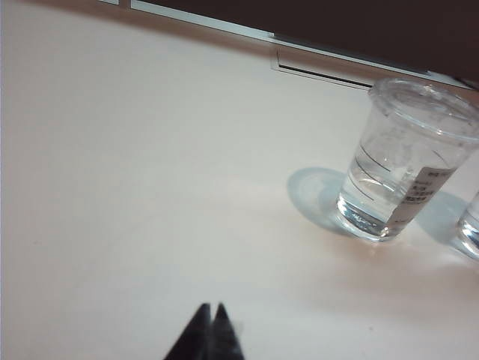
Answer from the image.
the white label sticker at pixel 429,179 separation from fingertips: 22.3 cm
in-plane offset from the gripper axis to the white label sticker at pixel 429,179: 14.6 cm to the right / 4.5 cm down
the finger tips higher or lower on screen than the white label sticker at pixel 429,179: lower
